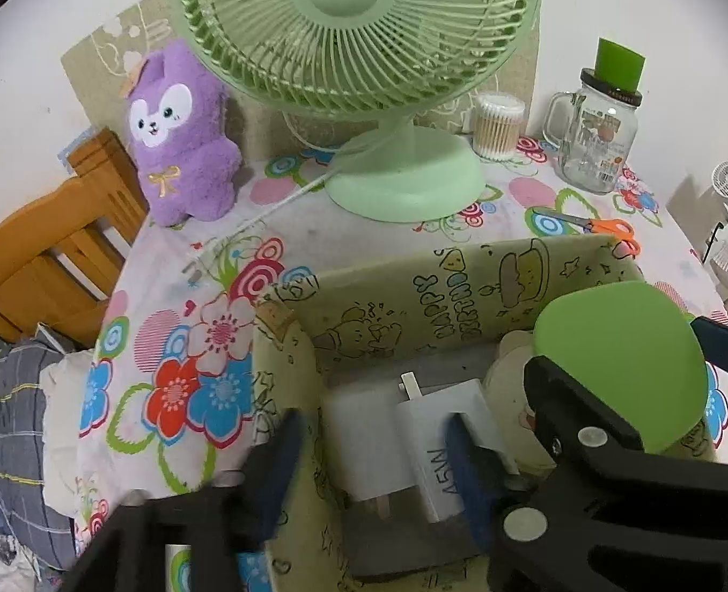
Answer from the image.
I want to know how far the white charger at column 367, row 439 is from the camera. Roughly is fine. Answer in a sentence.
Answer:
The camera is separated from the white charger at column 367, row 439 by 0.14 m.
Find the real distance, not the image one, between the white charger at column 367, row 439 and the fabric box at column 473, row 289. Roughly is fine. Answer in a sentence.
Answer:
A straight line from the white charger at column 367, row 439 to the fabric box at column 473, row 289 would be 0.09 m long.
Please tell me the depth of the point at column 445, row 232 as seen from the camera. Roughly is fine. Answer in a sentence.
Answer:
The camera is separated from the point at column 445, row 232 by 0.29 m.
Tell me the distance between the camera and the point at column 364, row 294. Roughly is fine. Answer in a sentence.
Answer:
From the viewpoint of this photo, the point at column 364, row 294 is 0.15 m away.
